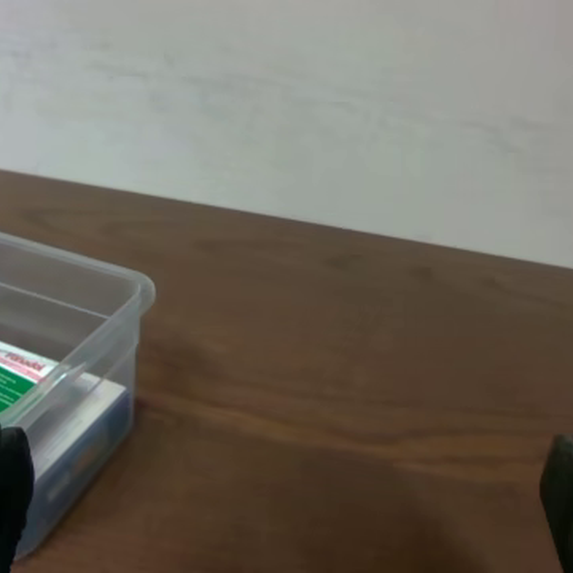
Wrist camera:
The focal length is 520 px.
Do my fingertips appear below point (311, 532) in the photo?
No

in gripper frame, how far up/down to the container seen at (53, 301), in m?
Down 0.07 m

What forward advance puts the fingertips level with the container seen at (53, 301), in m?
Approx. 0.21 m

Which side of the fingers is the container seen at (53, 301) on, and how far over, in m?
Left 0.14 m

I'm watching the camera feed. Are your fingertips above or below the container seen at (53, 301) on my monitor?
Below

